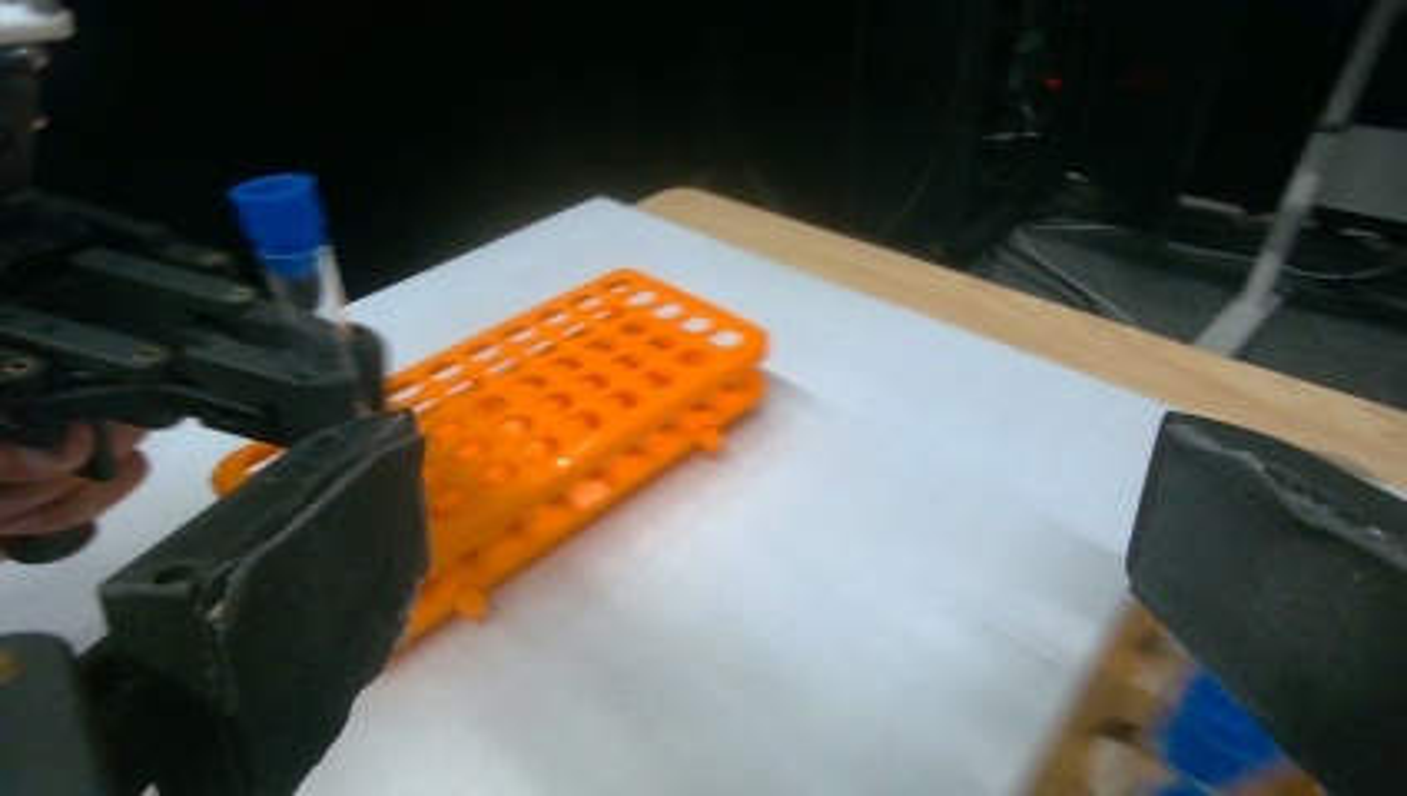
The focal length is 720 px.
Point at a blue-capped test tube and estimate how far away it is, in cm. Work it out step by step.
Position in the image: (277, 203)
Endpoints: (268, 178), (330, 367)
Apparent size = √((330 − 268)² + (367 − 178)²) = 199 px
Real size ≈ 4.6 cm
Depth = focal length × real size / apparent size = 720 × 4.6 / 199 = 16.6 cm
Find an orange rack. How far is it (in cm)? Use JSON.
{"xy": [572, 399], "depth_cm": 33.9}
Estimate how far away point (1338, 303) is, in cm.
151.9
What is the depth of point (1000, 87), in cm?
173.3
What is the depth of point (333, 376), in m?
0.179
